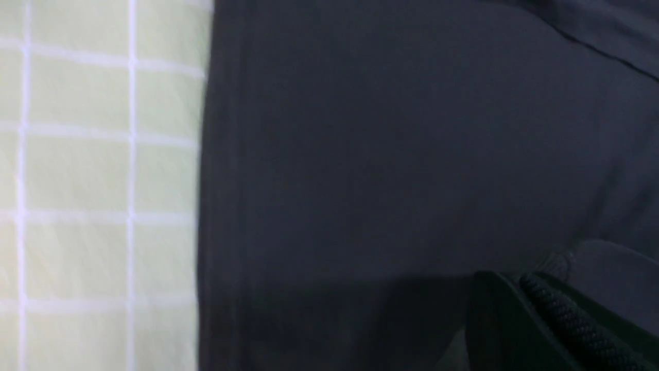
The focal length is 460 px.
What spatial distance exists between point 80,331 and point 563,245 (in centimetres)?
33.2

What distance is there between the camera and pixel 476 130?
0.333 meters

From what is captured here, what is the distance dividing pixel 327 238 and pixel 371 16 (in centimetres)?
15.3

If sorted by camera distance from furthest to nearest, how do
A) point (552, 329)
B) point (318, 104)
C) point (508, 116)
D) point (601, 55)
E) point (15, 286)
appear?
point (601, 55) > point (508, 116) > point (318, 104) > point (15, 286) > point (552, 329)

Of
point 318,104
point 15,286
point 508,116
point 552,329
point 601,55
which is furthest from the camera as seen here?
point 601,55

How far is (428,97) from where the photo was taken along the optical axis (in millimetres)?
322

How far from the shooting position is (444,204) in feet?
1.037

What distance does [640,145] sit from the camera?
41.8cm

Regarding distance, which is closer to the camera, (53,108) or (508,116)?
(53,108)

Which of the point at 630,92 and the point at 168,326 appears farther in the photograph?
the point at 630,92

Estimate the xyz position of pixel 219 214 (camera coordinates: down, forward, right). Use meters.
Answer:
(0.013, 0.256, -0.062)

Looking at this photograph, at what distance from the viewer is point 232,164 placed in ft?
0.858

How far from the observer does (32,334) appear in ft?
0.711

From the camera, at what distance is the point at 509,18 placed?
0.373 metres

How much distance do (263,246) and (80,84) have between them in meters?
0.125

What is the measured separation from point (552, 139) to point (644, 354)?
1.055 feet

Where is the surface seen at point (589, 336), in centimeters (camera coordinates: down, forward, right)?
(2.7, 8.7, 4.8)

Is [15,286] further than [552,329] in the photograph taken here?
Yes

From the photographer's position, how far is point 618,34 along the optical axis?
425 mm

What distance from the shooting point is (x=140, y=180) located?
242 mm

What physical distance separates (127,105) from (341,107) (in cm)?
12.4

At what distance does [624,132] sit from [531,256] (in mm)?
162

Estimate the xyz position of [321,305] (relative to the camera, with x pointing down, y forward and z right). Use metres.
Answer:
(0.068, 0.275, -0.006)
